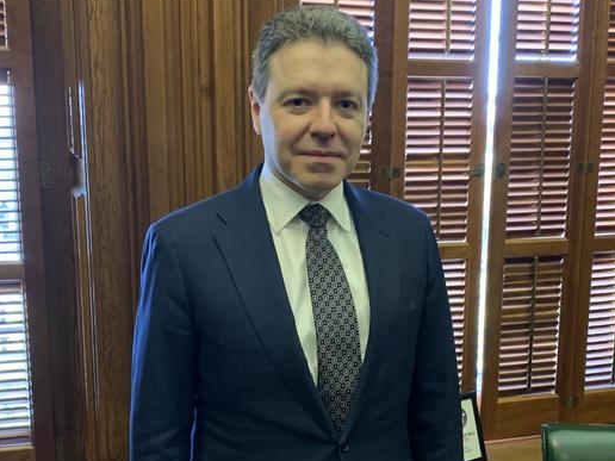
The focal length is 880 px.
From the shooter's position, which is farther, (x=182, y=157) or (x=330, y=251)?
(x=182, y=157)

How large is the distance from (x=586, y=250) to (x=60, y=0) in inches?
57.1

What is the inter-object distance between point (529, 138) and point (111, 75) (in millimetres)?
1092

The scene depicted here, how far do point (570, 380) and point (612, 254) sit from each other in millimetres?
365

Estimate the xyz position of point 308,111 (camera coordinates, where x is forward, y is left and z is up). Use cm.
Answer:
(117, 0, 16)

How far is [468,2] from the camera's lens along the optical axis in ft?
7.11

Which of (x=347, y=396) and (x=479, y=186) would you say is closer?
(x=347, y=396)

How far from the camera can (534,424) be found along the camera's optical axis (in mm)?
2375

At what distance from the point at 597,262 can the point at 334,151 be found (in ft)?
4.67

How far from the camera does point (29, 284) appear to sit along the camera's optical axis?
1.96 meters

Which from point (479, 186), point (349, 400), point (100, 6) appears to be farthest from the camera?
point (479, 186)

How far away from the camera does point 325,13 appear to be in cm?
120

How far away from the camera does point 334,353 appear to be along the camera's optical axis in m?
1.19

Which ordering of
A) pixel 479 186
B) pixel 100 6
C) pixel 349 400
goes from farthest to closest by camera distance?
1. pixel 479 186
2. pixel 100 6
3. pixel 349 400

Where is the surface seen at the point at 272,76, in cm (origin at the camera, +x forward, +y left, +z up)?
(119, 5, 20)

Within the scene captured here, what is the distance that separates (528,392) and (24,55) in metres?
1.52

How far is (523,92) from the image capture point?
224 centimetres

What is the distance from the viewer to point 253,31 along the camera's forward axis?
5.96ft

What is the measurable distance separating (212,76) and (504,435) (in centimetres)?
127

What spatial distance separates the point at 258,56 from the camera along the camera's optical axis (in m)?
1.23

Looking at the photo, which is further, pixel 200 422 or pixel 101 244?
pixel 101 244

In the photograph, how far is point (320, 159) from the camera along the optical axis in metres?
1.18

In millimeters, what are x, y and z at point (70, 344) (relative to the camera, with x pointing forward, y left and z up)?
(2028, 548, -267)
